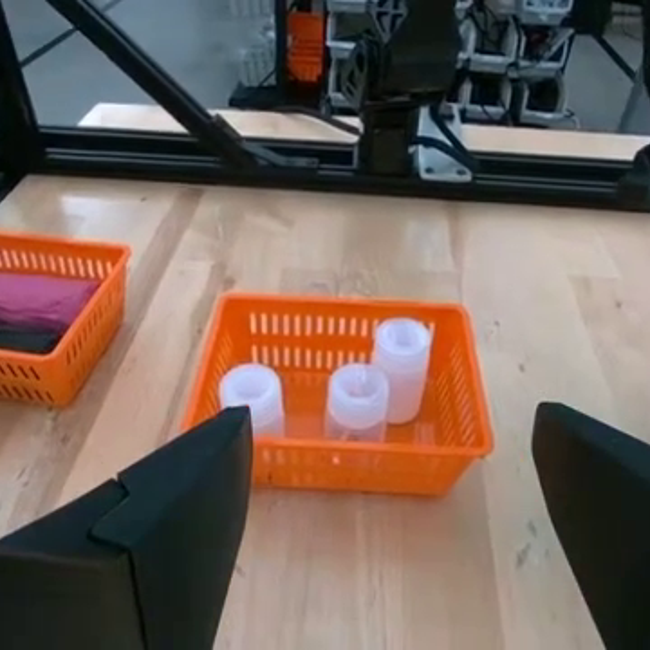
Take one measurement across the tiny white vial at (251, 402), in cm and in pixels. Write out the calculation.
Real span ≈ 3.6 cm
Edges: (247, 363), (255, 433)
Span in the image = √((255 − 247)² + (433 − 363)²) = 70 px
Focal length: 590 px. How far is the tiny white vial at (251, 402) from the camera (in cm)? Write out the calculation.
Depth = focal length × real span ÷ span in the image = 590 × 3.6 ÷ 70 = 30.3 cm
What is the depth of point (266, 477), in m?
0.309
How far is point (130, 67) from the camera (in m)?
0.501
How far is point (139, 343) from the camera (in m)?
0.404
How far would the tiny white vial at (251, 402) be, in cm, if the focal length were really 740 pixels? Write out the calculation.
Depth = focal length × real span ÷ span in the image = 740 × 3.6 ÷ 70 = 38.1 cm
